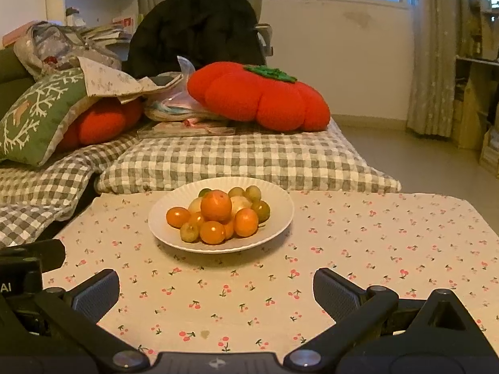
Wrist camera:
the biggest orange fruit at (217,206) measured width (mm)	41
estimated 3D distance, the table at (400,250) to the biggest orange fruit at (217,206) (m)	0.275
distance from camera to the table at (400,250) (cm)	37.4
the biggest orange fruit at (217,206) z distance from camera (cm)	38.9
